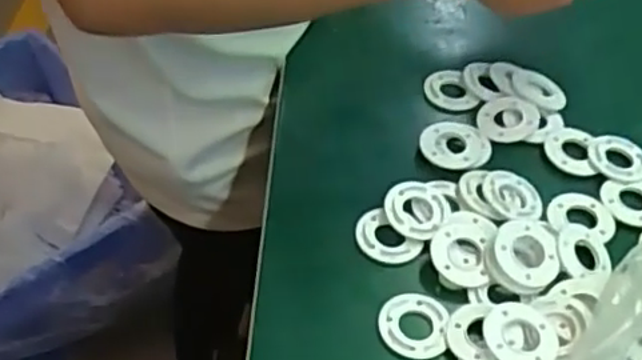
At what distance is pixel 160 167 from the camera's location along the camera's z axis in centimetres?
64.7

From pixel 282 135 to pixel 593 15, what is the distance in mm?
375

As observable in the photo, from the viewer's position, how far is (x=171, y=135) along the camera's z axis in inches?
24.47

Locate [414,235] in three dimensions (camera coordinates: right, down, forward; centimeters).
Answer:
(6.1, 3.7, 50.8)

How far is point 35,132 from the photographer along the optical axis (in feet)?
4.267

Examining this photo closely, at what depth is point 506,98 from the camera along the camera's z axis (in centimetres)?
60.3

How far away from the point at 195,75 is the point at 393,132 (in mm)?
162

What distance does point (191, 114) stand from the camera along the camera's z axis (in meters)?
0.621

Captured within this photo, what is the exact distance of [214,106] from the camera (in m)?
0.624

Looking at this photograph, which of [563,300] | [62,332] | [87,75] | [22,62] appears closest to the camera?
[563,300]

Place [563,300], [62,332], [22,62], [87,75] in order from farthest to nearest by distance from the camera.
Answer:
1. [22,62]
2. [62,332]
3. [87,75]
4. [563,300]

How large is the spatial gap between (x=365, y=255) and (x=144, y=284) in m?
0.866

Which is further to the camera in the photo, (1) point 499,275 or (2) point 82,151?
(2) point 82,151

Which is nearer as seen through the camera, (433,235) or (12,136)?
(433,235)

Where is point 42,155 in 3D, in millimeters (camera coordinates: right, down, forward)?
(-469, -42, 1282)

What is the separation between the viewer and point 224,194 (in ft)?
2.179

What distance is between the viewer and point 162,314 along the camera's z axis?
52.00 inches

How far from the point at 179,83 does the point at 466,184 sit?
23.5cm

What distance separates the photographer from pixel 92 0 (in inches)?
17.55

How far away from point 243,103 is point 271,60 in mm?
42

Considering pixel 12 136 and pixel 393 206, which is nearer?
pixel 393 206

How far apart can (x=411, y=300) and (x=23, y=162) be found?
97.6 centimetres

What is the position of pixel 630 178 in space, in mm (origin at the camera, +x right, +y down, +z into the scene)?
(222, -1, 559)
